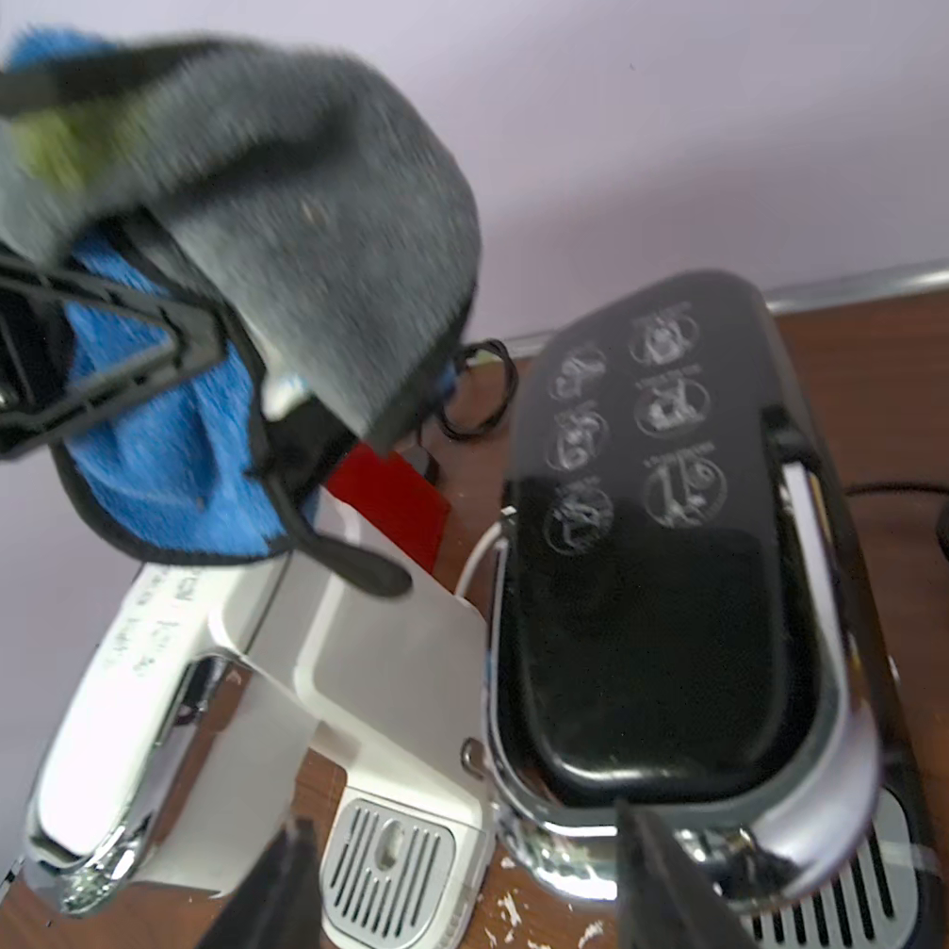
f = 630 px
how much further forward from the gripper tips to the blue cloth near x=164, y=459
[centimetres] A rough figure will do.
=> 13 centimetres
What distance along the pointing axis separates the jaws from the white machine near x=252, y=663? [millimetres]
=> 155 millimetres
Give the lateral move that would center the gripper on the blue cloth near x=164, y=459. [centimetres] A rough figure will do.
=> left: 10 centimetres
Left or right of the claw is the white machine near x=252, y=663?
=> left
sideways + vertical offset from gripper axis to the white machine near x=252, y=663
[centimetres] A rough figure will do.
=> left: 9 centimetres / down: 10 centimetres
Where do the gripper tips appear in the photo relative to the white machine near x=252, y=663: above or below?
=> below
